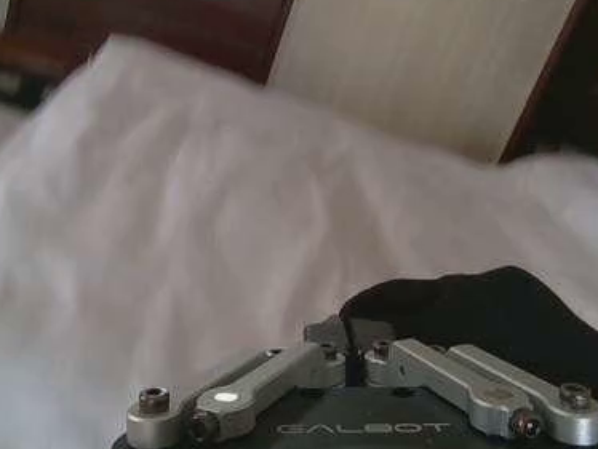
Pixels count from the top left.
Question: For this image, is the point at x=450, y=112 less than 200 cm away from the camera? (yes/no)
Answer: No.

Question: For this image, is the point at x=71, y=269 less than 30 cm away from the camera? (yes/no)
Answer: No.

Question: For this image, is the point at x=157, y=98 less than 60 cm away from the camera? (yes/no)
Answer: No.

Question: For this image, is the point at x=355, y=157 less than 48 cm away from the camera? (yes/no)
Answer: No.

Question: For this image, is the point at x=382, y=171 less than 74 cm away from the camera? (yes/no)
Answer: No.

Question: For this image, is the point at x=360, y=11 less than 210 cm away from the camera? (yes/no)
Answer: No.

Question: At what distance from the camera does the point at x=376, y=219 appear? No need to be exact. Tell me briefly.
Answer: 93 cm from the camera.

